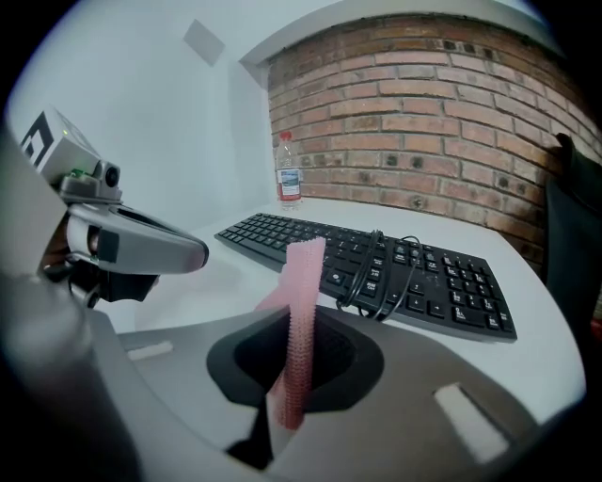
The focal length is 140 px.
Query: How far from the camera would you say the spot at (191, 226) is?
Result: roughly 45.4cm
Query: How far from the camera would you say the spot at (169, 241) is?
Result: roughly 7.3cm
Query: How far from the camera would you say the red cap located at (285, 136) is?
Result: roughly 34.0cm
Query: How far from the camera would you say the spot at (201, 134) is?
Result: roughly 39.5cm
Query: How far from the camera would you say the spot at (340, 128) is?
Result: roughly 41.8cm
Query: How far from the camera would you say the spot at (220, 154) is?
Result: roughly 46.9cm
